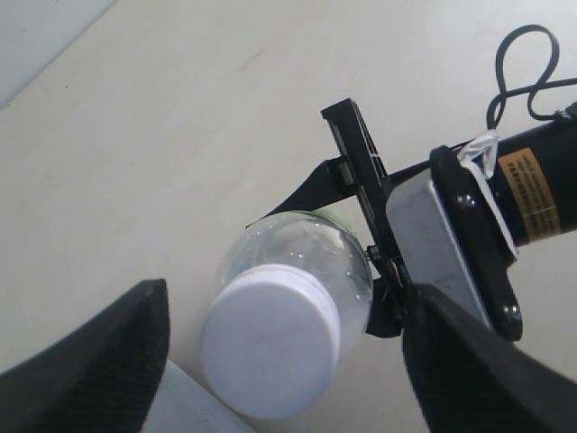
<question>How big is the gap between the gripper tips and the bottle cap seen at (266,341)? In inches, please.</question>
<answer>~0.4 inches</answer>
